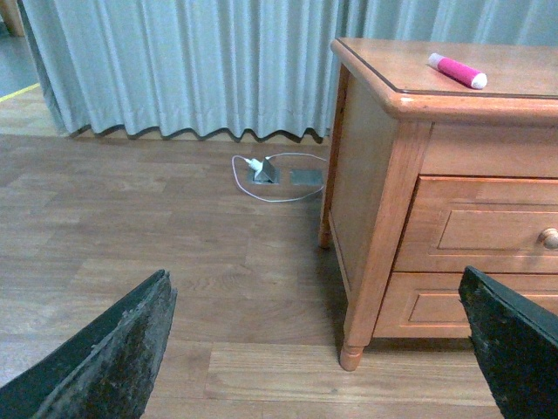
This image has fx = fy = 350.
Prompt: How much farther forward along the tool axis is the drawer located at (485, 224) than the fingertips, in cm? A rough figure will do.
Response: 30 centimetres

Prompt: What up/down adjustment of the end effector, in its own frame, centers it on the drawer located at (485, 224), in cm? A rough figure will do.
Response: down 17 centimetres

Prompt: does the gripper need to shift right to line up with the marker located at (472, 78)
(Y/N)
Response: Y

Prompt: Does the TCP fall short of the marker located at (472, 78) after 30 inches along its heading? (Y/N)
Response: N

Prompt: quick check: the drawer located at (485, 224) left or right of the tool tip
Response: right

